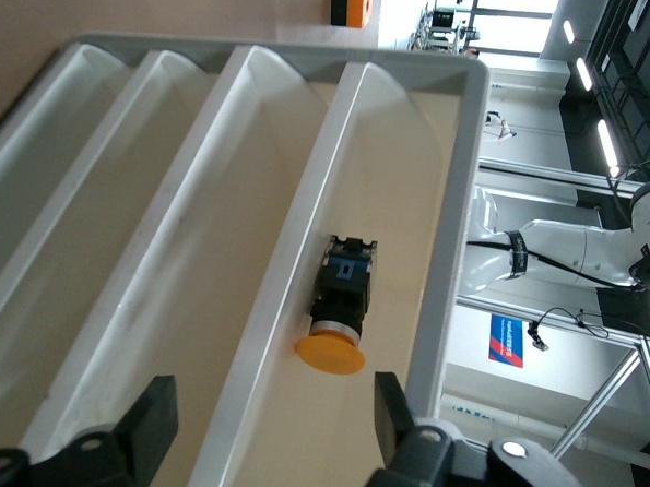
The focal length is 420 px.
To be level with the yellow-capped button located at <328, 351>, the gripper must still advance 6.1 cm.
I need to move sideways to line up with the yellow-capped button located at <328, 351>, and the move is 2.3 cm to the right.
